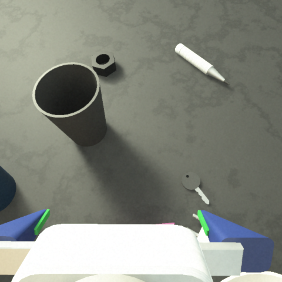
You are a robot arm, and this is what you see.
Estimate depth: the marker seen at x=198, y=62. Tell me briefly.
421 millimetres, roughly.
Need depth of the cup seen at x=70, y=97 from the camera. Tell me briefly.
Roughly 367 millimetres from the viewpoint.
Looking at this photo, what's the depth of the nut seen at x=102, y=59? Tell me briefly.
I'd estimate 452 millimetres.
